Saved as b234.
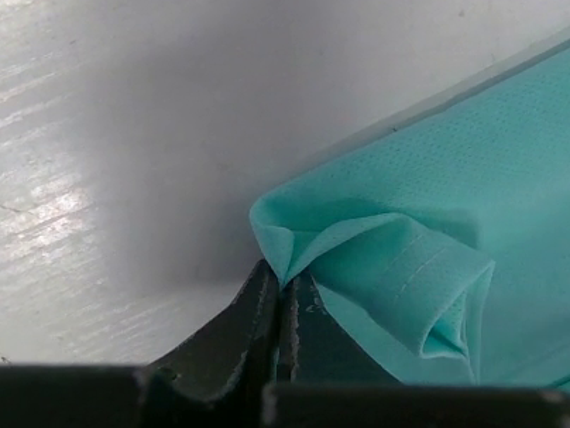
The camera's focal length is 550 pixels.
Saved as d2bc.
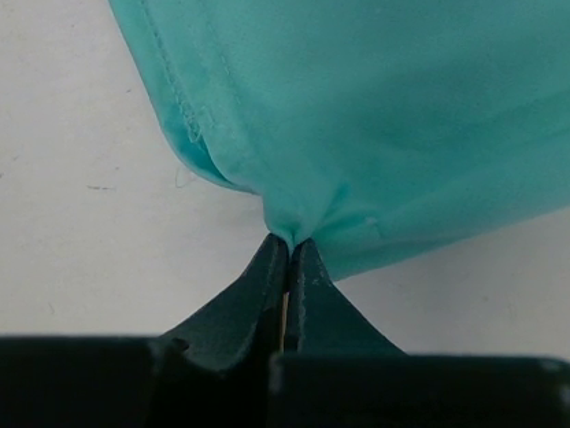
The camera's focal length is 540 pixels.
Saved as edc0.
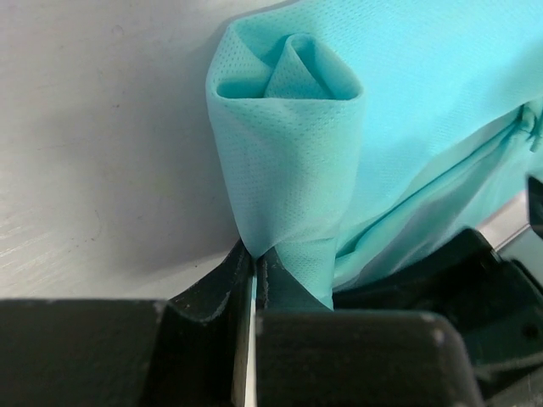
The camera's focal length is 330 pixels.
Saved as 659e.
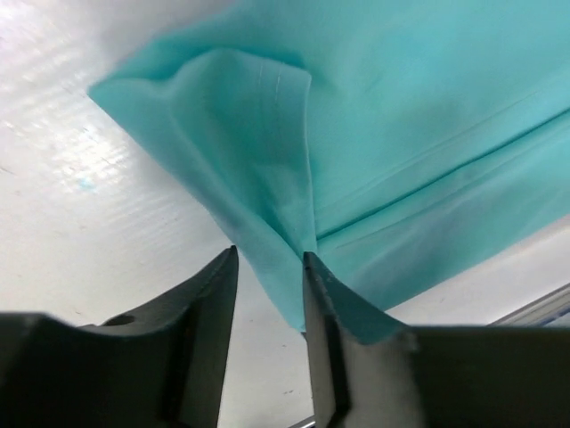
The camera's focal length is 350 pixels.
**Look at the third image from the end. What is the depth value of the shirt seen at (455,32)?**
Roughly 154 millimeters

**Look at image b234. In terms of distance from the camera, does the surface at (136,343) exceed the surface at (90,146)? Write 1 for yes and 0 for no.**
1

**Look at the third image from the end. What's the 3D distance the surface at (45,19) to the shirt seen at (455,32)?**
Roughly 126 millimeters

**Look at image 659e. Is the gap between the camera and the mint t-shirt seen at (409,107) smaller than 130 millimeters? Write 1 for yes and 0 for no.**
0

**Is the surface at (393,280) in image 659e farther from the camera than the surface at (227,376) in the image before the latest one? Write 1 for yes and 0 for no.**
1

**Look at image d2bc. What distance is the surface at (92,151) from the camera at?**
Roughly 184 millimeters

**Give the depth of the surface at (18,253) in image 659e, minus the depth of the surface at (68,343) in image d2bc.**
115 millimeters

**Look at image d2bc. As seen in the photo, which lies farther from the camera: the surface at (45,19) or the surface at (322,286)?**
The surface at (45,19)

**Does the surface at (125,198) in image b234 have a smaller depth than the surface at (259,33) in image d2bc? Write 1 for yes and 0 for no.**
1

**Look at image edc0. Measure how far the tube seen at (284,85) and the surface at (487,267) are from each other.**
Roughly 169 millimeters

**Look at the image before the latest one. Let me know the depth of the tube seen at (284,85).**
Roughly 105 millimeters

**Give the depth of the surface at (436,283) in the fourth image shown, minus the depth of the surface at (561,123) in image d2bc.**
121 millimeters

